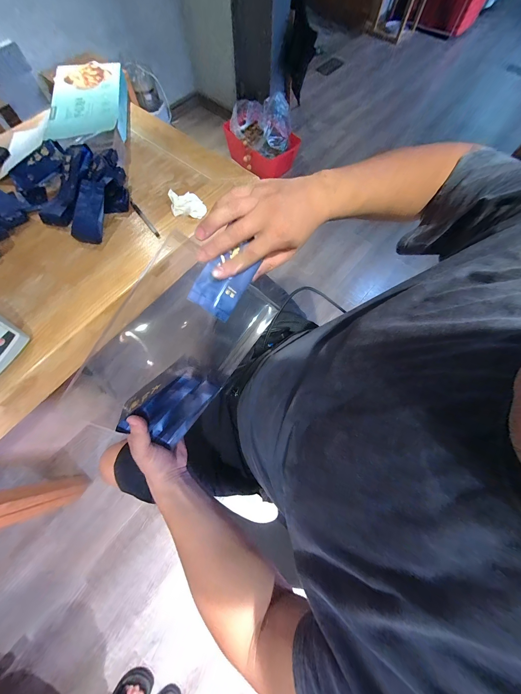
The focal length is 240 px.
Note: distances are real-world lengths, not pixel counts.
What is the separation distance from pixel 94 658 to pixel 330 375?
4.399ft

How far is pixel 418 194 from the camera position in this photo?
334 mm

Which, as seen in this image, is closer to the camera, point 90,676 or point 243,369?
point 243,369

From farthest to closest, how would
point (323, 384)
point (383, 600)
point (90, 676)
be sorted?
point (90, 676) > point (323, 384) > point (383, 600)

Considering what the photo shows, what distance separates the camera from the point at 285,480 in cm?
27.3

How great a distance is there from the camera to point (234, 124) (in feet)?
5.378

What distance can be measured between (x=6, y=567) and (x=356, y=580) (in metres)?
1.483

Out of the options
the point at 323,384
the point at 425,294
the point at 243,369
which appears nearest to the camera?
the point at 425,294

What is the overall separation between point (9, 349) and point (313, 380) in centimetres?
55.4

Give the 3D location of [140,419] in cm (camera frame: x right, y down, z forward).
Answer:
(-16.5, 10.0, 33.5)

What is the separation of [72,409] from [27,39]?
6.097ft

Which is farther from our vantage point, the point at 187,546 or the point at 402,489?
the point at 187,546

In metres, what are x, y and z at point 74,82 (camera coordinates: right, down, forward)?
(-0.547, -0.778, 0.714)

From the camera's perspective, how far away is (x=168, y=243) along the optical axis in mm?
571

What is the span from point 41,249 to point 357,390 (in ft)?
2.423

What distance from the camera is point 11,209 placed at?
0.568m

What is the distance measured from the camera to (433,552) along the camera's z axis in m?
0.139

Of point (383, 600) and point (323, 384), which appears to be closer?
point (383, 600)

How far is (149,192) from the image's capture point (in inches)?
24.80

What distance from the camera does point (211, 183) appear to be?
64.7cm

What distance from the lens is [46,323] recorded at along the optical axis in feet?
1.584

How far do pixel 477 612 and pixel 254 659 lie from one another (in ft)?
0.856

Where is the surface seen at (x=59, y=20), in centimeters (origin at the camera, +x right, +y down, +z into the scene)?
(-106.5, -172.9, 128.7)
